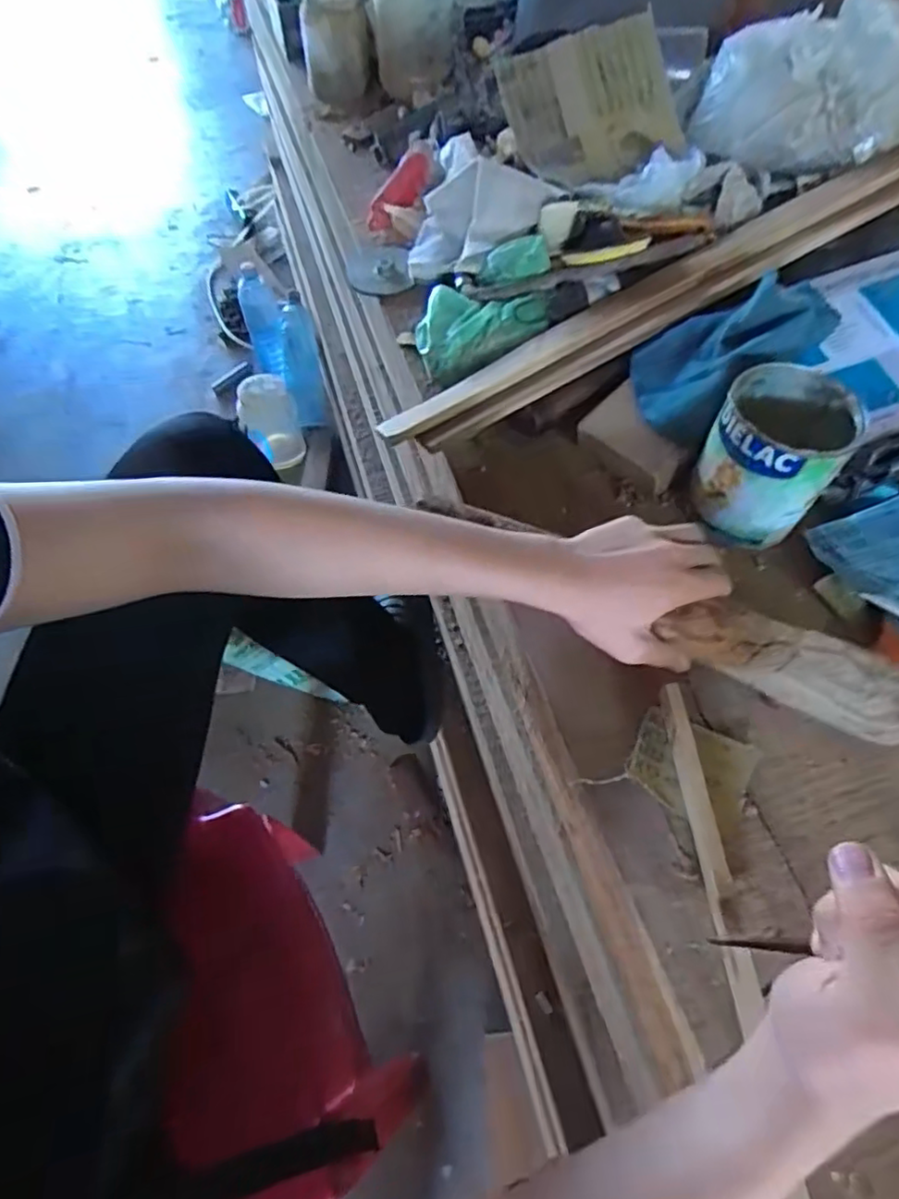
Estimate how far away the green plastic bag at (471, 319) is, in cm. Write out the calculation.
Endpoints: (415, 348), (550, 263)
Physical size ≈ 16.5 cm
Size in pixels = √((550 − 415)² + (348 − 263)²) = 160 px
Focal length ≈ 630 px
Depth = focal length × physical size / size in pixels = 630 × 16.5 / 160 = 65.0 cm
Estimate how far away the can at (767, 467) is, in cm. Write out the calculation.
Endpoints: (816, 369), (729, 542)
Physical size ≈ 15.9 cm
Size in pixels = √((816 − 729)² + (542 − 369)²) = 194 px
Depth = focal length × physical size / size in pixels = 630 × 15.9 / 194 = 51.6 cm
